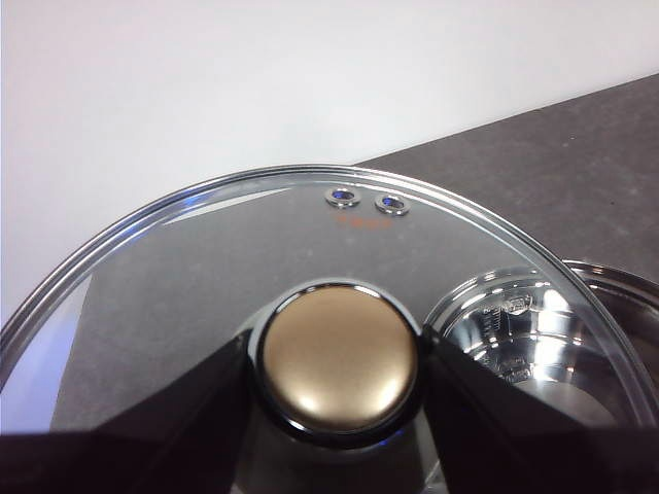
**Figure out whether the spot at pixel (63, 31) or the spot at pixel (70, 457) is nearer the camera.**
the spot at pixel (70, 457)

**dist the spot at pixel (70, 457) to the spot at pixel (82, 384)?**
63.4 cm

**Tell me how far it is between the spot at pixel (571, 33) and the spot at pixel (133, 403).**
86.6 cm

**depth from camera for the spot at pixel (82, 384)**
59.7 cm

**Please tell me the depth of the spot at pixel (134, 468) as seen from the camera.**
6.7 cm

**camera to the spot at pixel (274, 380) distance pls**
10.4 cm

